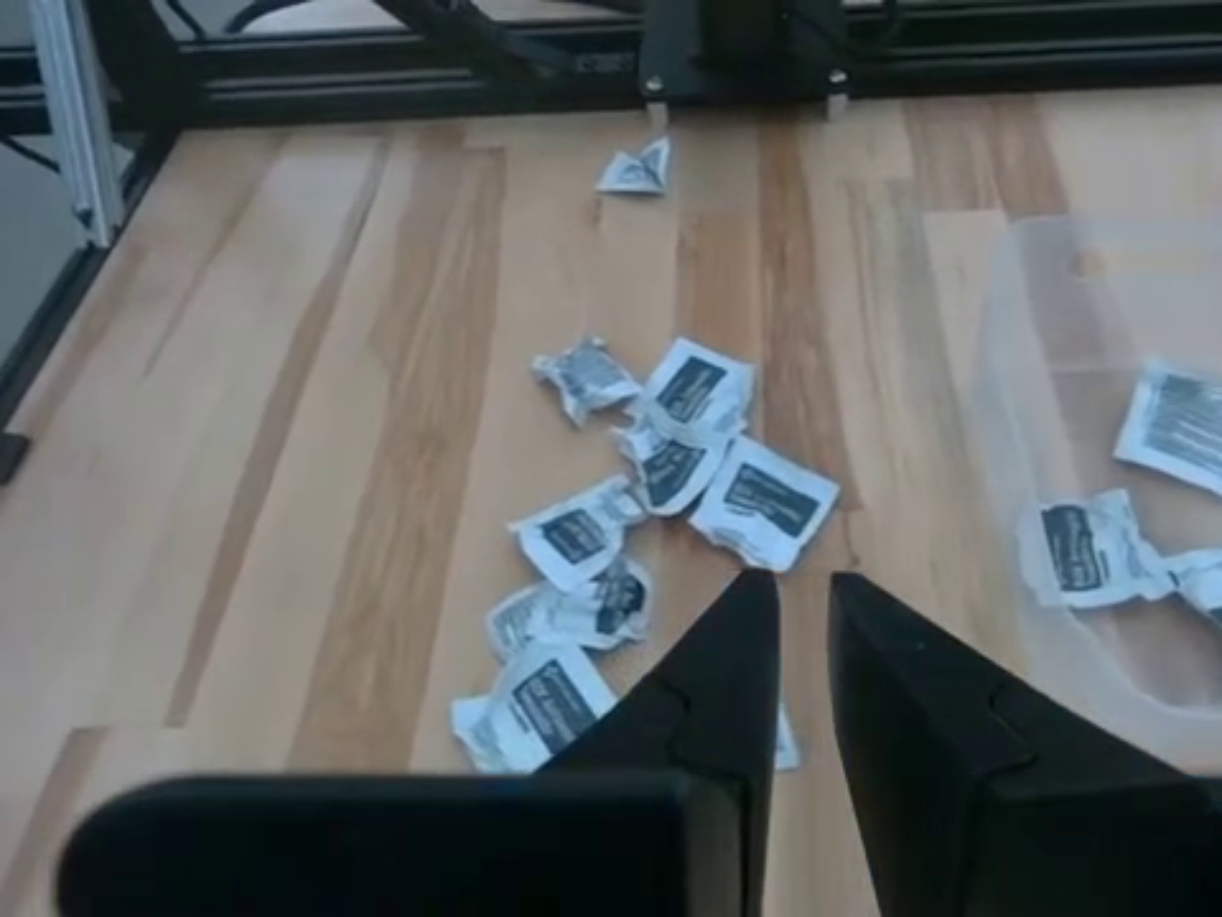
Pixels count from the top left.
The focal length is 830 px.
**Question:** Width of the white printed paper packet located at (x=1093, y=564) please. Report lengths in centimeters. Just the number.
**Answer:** 5.1

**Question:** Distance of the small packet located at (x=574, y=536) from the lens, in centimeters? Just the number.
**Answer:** 33.6

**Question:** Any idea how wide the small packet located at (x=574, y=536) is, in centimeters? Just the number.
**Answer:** 5.0

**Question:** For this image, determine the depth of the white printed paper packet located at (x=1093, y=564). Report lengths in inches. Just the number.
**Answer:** 12.6

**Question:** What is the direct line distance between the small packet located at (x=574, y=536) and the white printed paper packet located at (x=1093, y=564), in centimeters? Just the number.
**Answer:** 20.5

